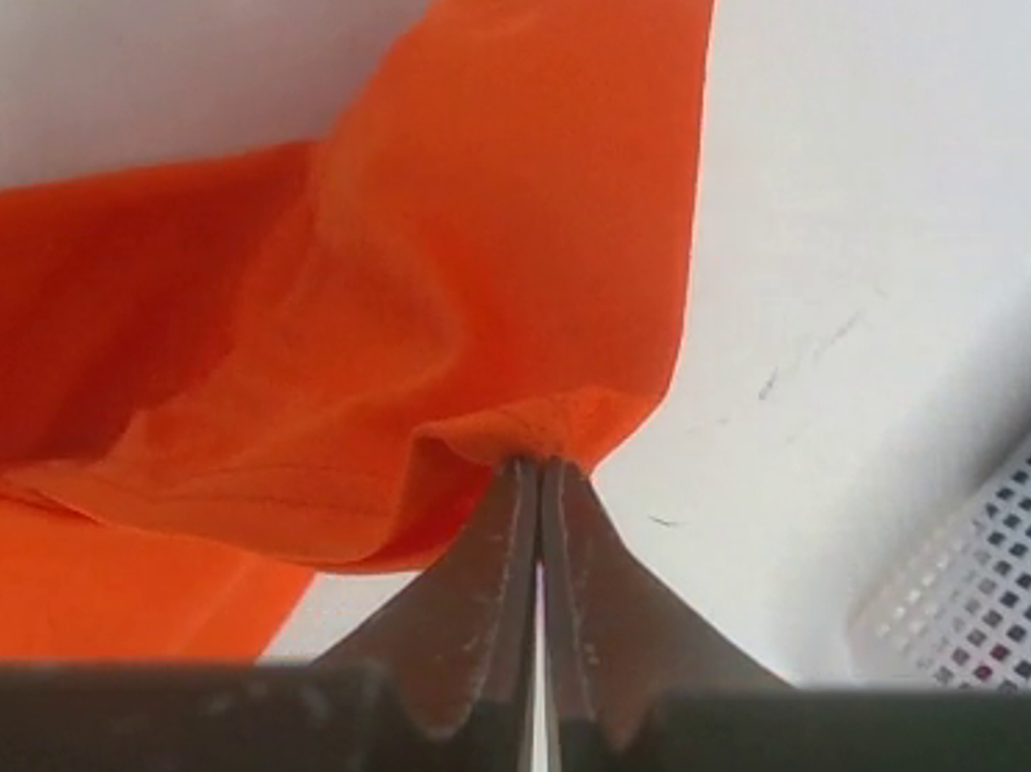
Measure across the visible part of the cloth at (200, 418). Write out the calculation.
Actual size: about 13.7 cm
Edge pixels: (112, 177), (277, 625)
Size in pixels = sqrt((277 - 112)^2 + (625 - 177)^2) = 477 px
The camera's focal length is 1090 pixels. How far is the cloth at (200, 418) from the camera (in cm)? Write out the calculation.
Distance from the camera = focal length * actual size / size in pixels = 1090 * 13.7 / 477 = 31.3 cm
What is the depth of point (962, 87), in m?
0.415
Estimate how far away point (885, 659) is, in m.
0.471
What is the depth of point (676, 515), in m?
0.425
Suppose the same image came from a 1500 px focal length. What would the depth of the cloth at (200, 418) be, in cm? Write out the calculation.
Distance from the camera = focal length * actual size / size in pixels = 1500 * 13.7 / 477 = 43.1 cm
